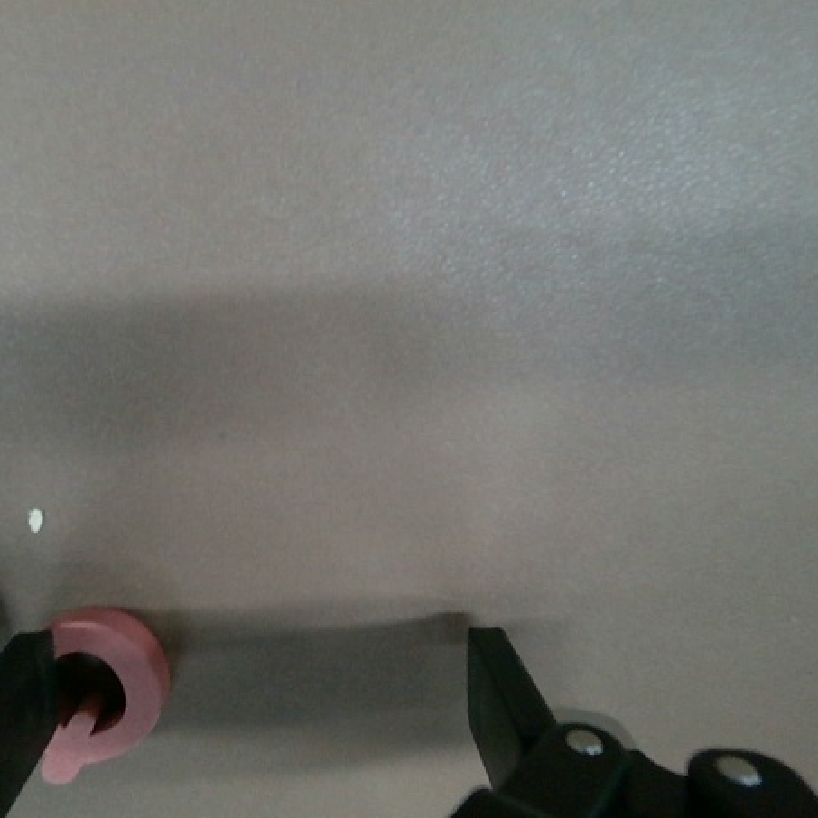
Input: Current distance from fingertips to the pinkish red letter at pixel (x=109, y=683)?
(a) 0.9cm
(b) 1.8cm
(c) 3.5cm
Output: (c)
